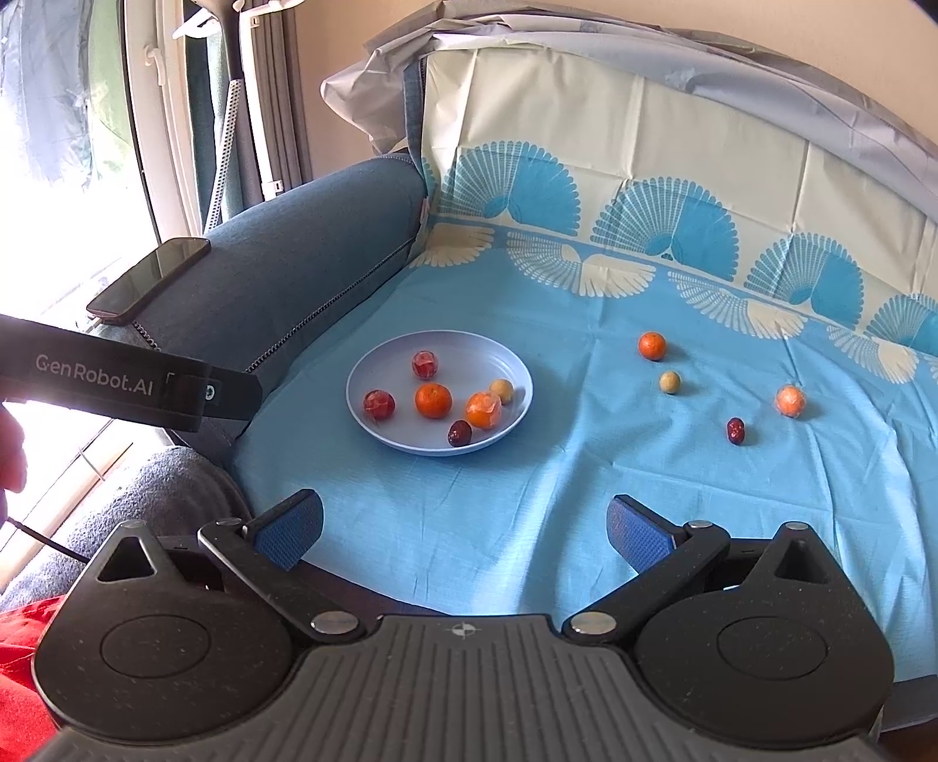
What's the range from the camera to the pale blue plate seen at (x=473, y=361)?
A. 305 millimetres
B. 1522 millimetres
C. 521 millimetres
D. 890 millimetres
C. 521 millimetres

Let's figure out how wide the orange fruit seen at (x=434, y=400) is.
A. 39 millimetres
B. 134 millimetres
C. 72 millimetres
A. 39 millimetres

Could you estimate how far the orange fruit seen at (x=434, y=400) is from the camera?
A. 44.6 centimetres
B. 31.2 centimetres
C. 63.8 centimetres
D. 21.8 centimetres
A. 44.6 centimetres

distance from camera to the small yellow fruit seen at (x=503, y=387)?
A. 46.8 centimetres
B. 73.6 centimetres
A. 46.8 centimetres

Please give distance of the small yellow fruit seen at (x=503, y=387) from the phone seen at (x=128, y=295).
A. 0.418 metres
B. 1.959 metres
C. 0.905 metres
A. 0.418 metres

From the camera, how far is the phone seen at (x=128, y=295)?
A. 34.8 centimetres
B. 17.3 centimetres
A. 34.8 centimetres

